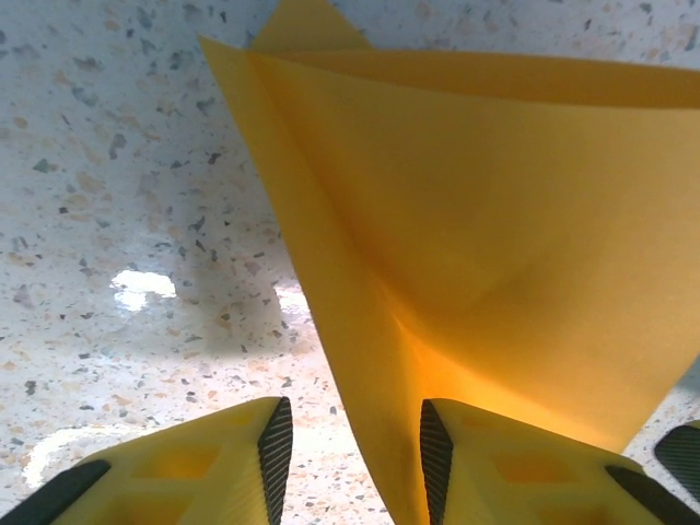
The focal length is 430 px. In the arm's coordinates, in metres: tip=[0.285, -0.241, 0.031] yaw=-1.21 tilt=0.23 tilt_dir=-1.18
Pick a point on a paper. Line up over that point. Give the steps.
Paper: pixel (459, 241)
Going straight down, the gripper lands at: (355, 418)
Offset right in the picture ≈ 0.029 m
Offset up in the picture ≈ 0.032 m
Picture right, in the arm's axes = (cos(yaw), sin(yaw)) = (cos(-1.21), sin(-1.21)) = (0.353, -0.936)
Picture up, in the arm's axes = (-sin(yaw), cos(yaw)) = (0.936, 0.353)
Move = offset right × picture right + offset up × picture up = 0.029 × (0.353, -0.936) + 0.032 × (0.936, 0.353) = (0.040, -0.016) m
New position = tip + move = (0.285, -0.241) + (0.040, -0.016) = (0.325, -0.257) m
Length of the move = √(0.040² + (-0.016)²) = 0.043 m
Lined up before moving (within 0.02 m)? 0.043 ≥ 0.02, so no
